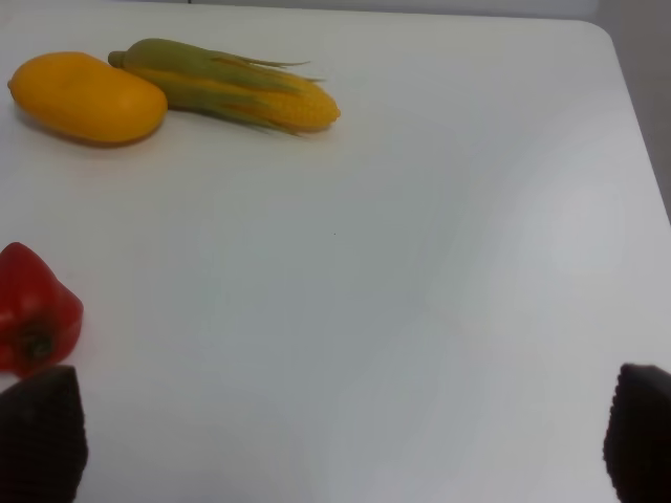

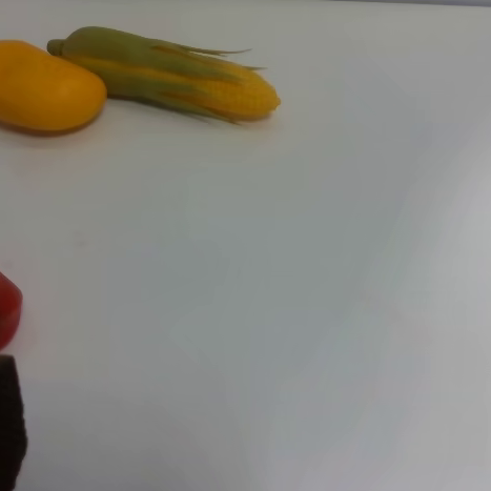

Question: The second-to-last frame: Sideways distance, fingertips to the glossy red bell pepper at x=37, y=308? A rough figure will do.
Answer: 157 mm left.

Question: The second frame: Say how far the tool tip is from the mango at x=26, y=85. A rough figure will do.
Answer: About 411 mm.

